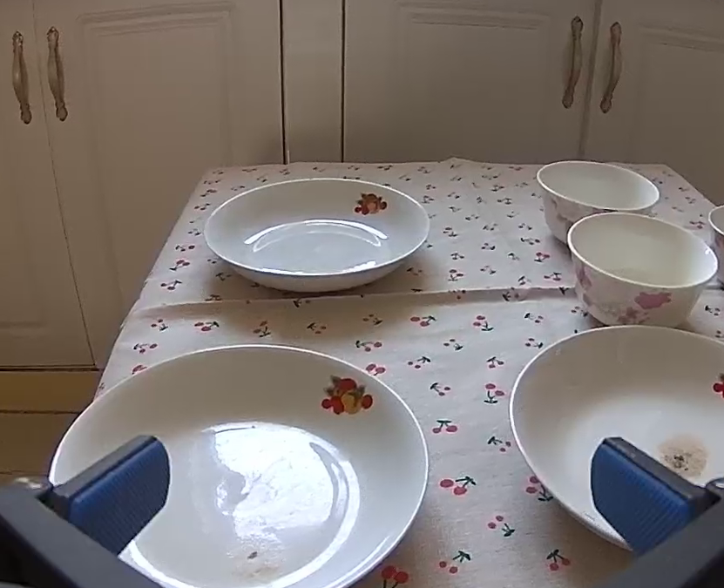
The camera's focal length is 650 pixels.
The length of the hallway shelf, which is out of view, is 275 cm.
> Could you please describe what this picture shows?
A gripper with blue pads reaches over a table laid with white plates and bowls on a cherry-patterned cloth, with pale cabinet doors behind it.
> Which is farther out, the surface at (188, 576) or the surface at (260, 45)?
the surface at (260, 45)
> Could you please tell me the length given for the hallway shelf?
275 cm
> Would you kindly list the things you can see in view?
I can see three white dishes with fruit designs, some floral bowls, a printed tablecloth, cabinet doors with handles, and two blue gripper pads.
> How far away from the viewer does the cherry-print tablecloth located at (459, 341) sit? No need to be exact.
roughly 43cm
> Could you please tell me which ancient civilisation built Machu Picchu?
The Inca civilisation
